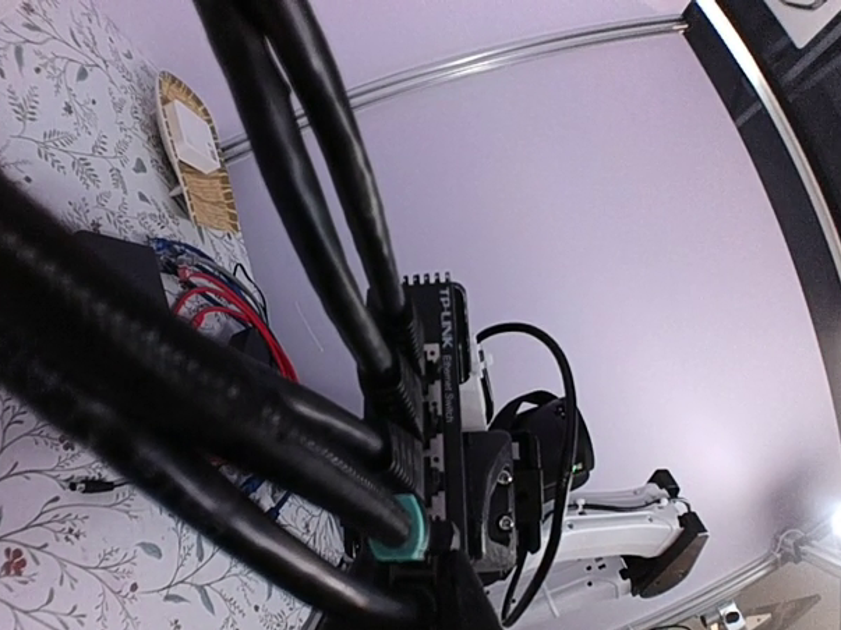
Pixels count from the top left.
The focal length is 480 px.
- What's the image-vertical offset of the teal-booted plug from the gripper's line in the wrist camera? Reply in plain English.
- Around 0.9 inches up, I think.
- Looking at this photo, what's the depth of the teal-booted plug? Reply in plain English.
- I'd say 2.9 inches.
